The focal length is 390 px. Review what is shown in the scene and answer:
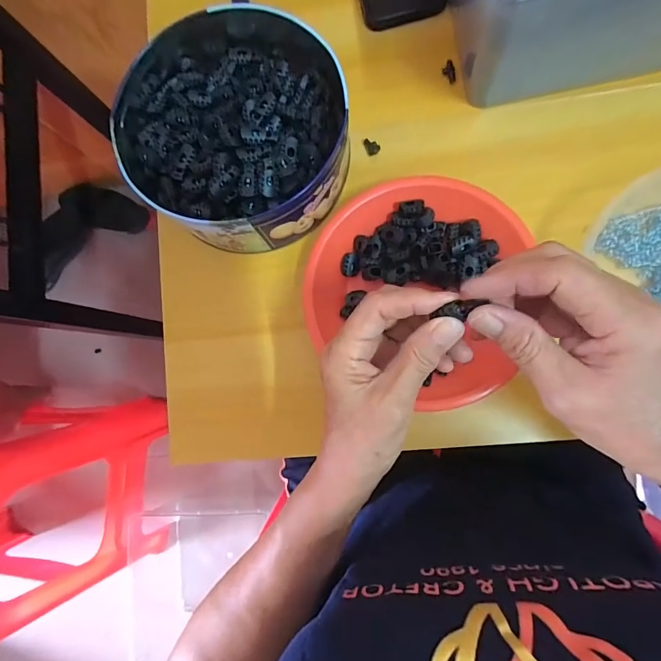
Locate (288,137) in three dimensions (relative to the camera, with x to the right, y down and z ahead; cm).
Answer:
(-3.7, -16.6, 33.6)

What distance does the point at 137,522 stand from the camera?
0.805 meters

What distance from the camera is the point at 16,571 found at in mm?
765

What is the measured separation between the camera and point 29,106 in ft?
1.594

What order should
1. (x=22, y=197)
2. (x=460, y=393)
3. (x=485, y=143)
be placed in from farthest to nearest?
1. (x=22, y=197)
2. (x=485, y=143)
3. (x=460, y=393)

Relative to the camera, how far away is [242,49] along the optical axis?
357 millimetres

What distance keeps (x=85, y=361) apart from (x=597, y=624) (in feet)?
3.429

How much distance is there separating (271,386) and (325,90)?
273 millimetres

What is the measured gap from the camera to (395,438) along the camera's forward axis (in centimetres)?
23.2

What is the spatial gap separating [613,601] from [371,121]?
39.4 centimetres

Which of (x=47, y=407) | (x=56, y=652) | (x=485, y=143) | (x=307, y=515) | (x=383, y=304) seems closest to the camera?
(x=383, y=304)

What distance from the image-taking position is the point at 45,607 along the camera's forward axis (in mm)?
624

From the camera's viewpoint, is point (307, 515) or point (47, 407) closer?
point (307, 515)

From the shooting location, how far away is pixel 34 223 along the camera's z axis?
0.492 m

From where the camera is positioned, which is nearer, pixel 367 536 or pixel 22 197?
pixel 367 536

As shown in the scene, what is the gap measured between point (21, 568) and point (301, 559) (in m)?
0.835

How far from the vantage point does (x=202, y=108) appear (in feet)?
1.150

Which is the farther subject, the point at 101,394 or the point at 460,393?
the point at 101,394

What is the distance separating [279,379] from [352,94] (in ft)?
0.940

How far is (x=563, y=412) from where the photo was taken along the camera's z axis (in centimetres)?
20.0

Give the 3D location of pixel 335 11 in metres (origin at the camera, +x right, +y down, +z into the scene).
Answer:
(0.005, -0.315, 0.384)

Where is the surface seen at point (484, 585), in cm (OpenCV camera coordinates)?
(8.5, 14.1, 21.9)

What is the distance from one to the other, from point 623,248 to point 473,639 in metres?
0.316
